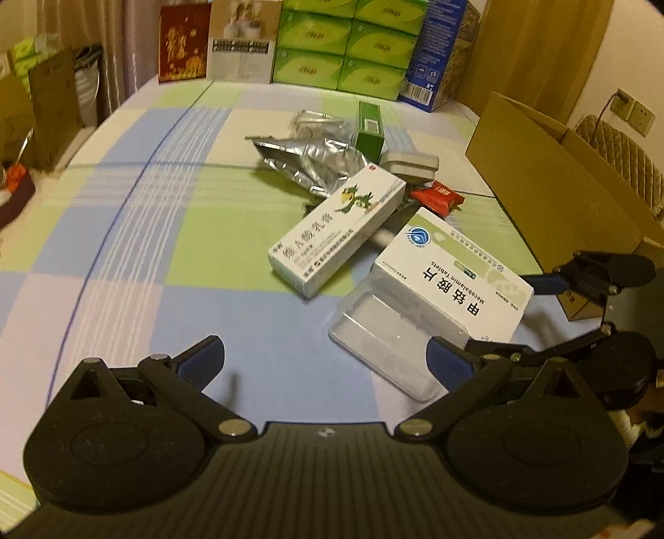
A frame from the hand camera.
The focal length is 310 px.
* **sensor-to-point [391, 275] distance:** 9 inches
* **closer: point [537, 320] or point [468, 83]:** point [537, 320]
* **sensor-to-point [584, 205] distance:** 9 inches
